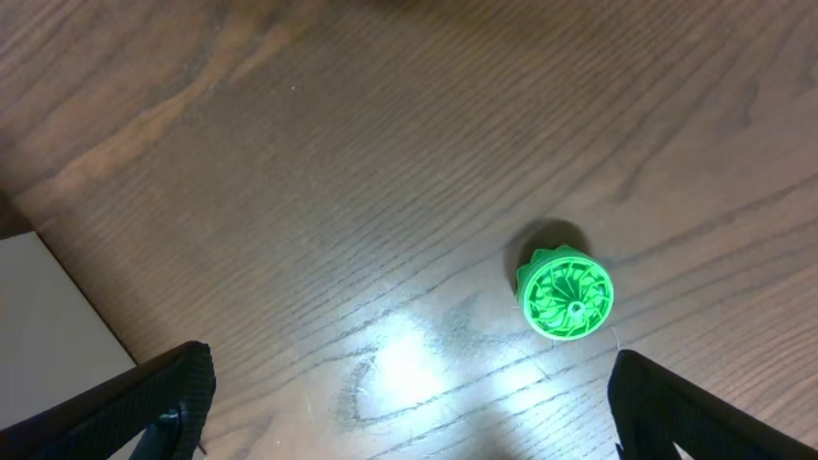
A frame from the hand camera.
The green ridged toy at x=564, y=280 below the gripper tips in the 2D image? no
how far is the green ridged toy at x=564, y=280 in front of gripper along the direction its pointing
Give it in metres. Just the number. 0.124
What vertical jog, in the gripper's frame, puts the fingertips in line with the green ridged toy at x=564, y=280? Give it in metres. down 0.050
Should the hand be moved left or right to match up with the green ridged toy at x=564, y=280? right
